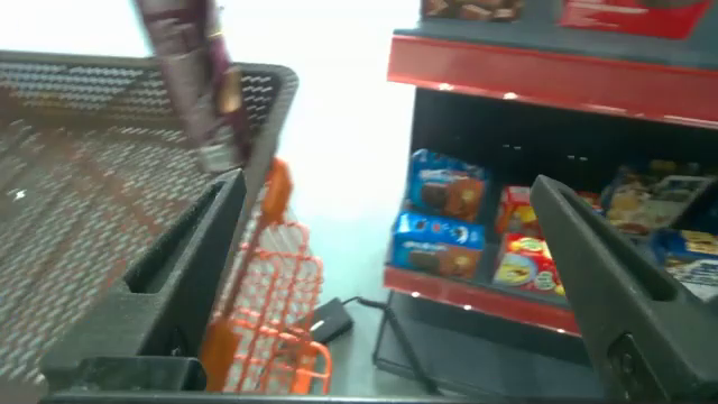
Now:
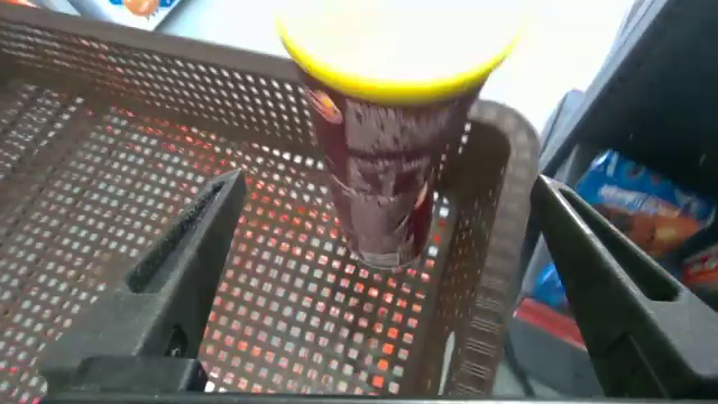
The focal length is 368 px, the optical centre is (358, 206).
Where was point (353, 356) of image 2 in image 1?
hidden
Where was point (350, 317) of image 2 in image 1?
hidden
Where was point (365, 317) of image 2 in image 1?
hidden
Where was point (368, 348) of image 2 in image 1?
hidden
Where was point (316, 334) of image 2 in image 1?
hidden
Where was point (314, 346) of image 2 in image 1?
hidden
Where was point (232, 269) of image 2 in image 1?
[98, 198]
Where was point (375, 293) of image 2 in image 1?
hidden
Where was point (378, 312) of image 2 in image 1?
hidden
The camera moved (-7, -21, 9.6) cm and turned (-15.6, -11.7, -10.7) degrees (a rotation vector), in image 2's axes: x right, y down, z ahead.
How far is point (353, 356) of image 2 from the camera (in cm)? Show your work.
In image 1: hidden, so can't triangulate
Depth ~ 27.7 cm
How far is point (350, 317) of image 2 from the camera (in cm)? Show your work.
In image 1: hidden, so can't triangulate
Depth ~ 28.7 cm
